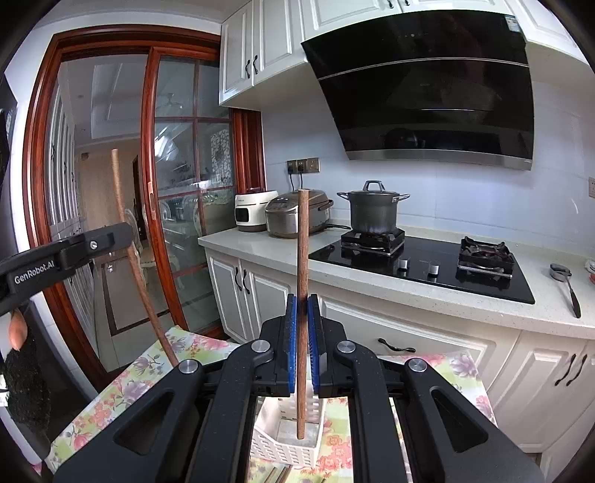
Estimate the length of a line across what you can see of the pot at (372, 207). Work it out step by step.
True size ≈ 25.3 cm
Edges: (337, 192), (396, 218)
Apparent size = √((396 − 337)² + (218 − 192)²) = 64 px
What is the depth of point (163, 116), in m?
1.07
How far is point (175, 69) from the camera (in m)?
1.02
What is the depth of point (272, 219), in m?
1.12
